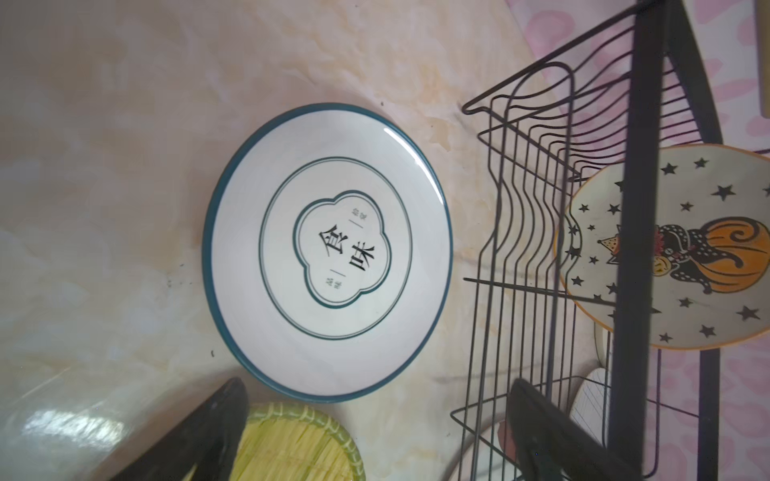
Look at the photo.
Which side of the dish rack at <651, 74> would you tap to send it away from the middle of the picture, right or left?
Left.
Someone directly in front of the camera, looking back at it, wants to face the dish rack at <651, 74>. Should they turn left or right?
Left.
